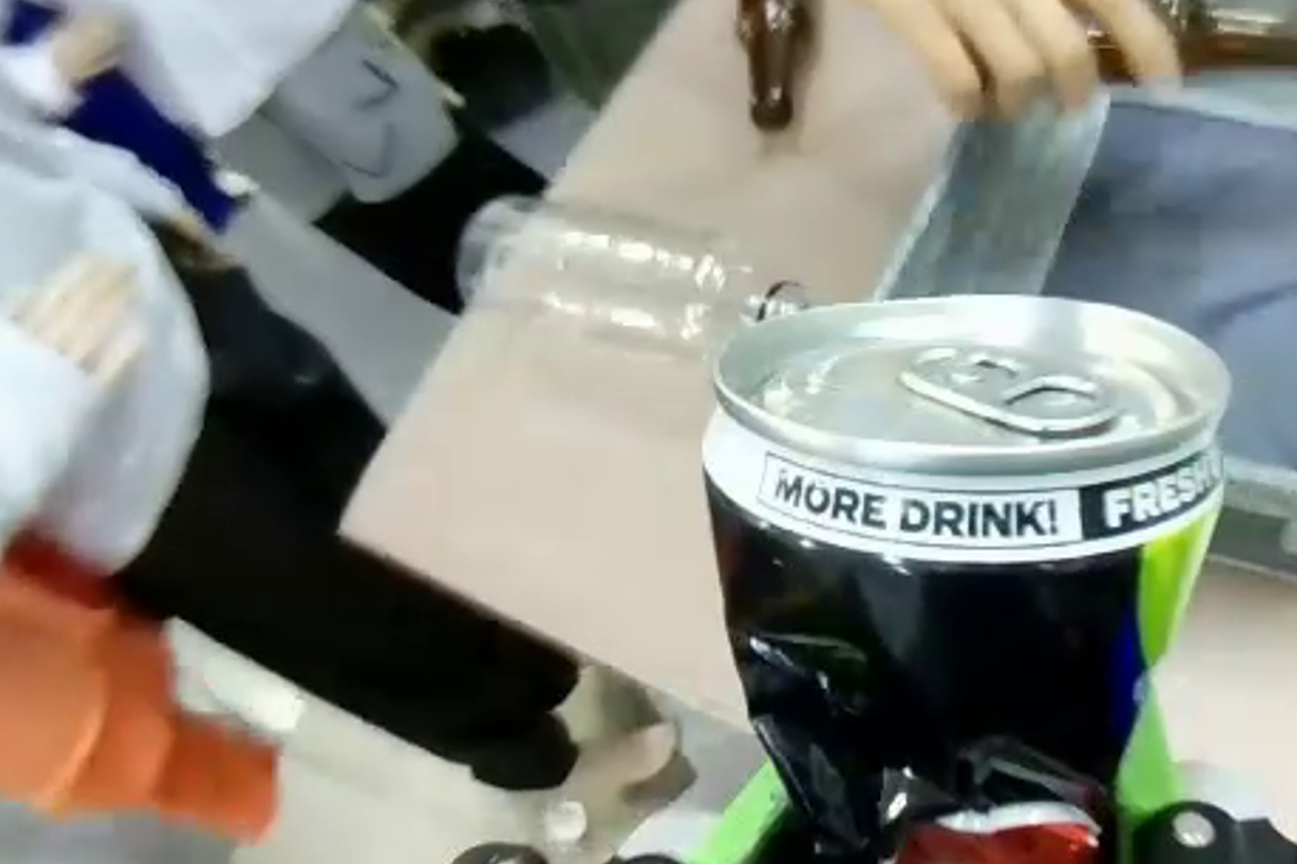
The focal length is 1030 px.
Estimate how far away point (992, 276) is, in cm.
48.7
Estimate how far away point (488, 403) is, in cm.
60.2
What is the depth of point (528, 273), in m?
0.64
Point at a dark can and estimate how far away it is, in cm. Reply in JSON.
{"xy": [967, 488], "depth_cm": 9.5}
